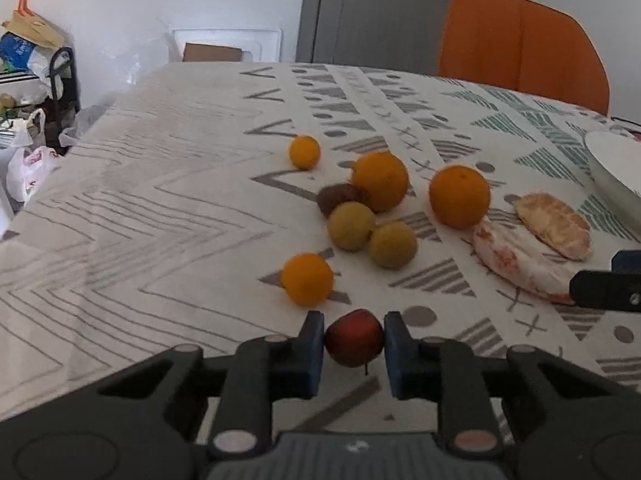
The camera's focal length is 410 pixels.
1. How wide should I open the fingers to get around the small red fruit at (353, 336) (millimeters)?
19 millimeters.
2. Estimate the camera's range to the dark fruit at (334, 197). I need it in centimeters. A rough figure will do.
25 centimeters.
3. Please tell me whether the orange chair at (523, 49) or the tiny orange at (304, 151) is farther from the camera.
The orange chair.
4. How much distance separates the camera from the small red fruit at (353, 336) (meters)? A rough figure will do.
0.13 meters.
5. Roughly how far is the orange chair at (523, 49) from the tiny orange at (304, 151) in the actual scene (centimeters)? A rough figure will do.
78 centimeters.
